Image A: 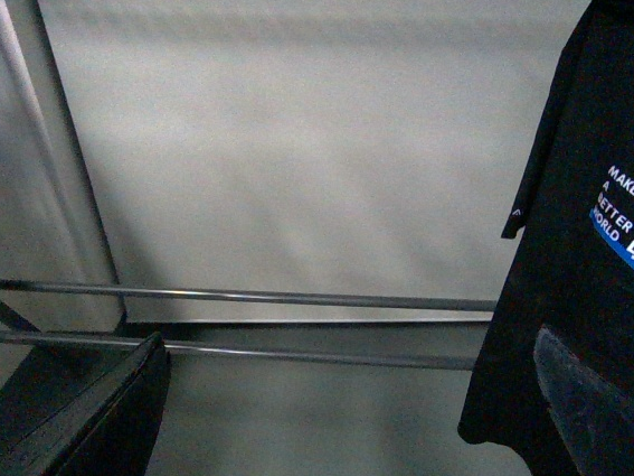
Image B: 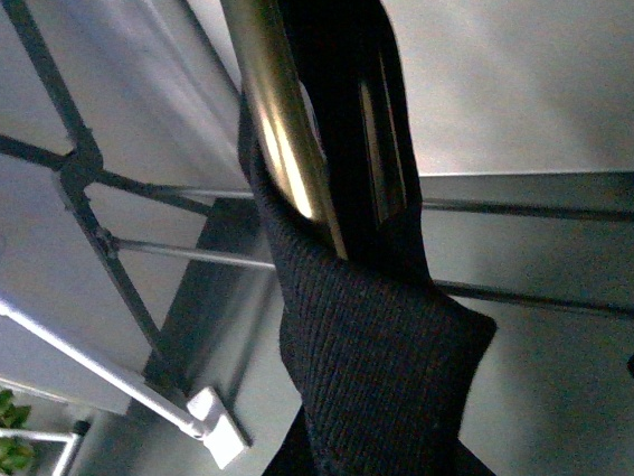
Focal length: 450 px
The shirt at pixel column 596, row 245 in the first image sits 0.56m from the camera.
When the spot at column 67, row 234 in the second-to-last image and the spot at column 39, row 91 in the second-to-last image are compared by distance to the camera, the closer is the spot at column 39, row 91 in the second-to-last image.
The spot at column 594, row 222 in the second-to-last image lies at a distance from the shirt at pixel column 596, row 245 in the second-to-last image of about 0.03m.
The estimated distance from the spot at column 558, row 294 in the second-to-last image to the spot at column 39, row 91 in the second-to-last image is 1.15m.
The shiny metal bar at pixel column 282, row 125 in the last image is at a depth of 0.08m.
